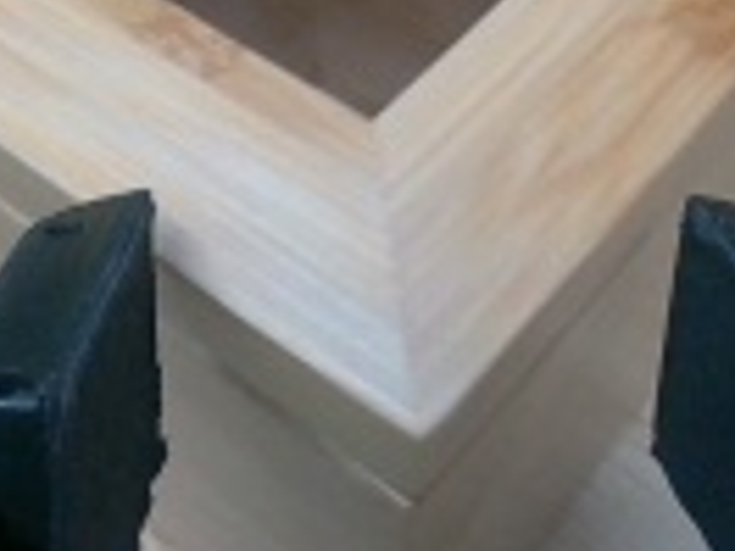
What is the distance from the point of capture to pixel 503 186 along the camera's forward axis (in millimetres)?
101

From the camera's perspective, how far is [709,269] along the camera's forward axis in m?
0.09

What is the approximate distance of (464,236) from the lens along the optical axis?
0.10 metres

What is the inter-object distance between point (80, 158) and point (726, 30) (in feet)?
0.20

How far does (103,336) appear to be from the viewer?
80mm

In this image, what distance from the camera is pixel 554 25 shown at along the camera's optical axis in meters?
0.12

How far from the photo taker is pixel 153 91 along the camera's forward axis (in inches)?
4.25

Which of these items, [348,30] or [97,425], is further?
[348,30]

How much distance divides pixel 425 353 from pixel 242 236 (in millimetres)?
18

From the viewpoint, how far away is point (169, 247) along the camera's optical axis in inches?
3.83

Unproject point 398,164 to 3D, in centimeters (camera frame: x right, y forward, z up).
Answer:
(0.2, 10.2, 0.9)

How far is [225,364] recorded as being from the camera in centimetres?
10.3

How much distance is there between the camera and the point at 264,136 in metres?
0.10

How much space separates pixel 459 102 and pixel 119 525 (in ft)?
0.15

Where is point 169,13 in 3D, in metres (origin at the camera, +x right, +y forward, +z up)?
(-0.019, 0.115, 0.025)

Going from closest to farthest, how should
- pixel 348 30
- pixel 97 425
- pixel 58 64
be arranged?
pixel 97 425 < pixel 58 64 < pixel 348 30

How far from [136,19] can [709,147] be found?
0.184ft

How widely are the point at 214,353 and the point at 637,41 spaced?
49 millimetres

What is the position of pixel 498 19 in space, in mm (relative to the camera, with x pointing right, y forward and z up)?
(12, 115, 24)

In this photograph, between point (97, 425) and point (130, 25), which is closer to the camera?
point (97, 425)

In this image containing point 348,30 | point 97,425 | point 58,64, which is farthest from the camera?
point 348,30

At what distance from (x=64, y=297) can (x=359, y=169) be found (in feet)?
0.10
